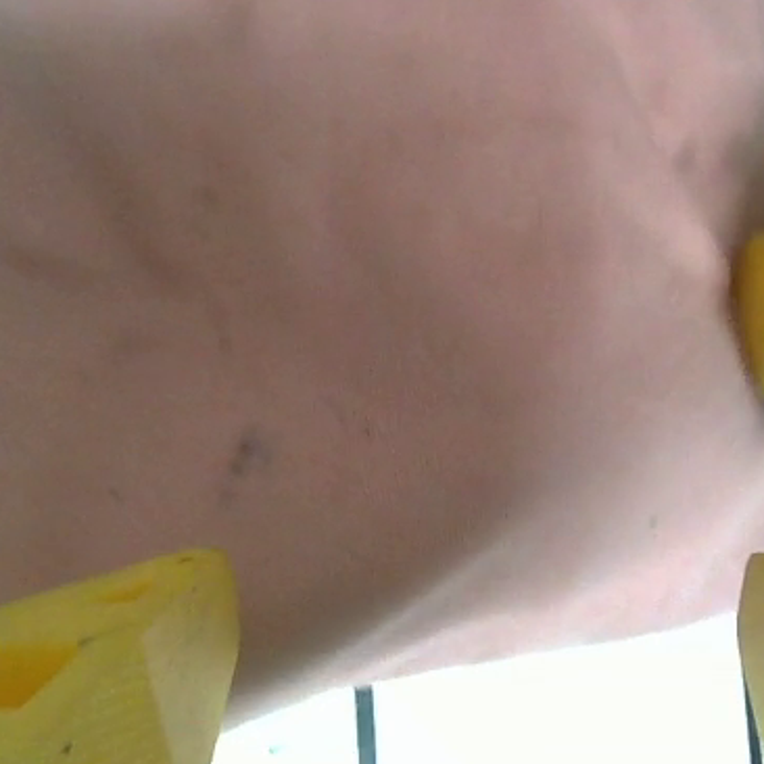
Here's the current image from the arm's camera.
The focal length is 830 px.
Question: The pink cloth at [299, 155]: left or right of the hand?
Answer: Left.

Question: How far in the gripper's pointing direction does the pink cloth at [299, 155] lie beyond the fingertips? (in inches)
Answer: About 3.5 in.

